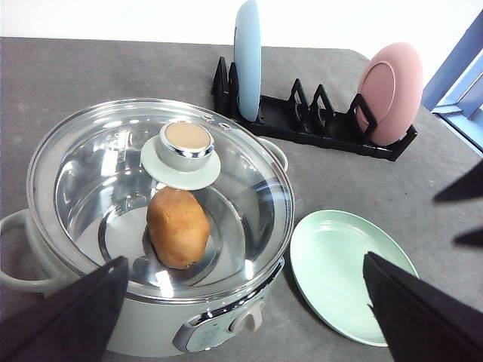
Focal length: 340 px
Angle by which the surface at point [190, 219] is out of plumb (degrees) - 79 degrees
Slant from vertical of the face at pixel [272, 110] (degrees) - 87 degrees
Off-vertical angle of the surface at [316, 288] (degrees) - 88 degrees
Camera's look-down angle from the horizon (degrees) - 44 degrees
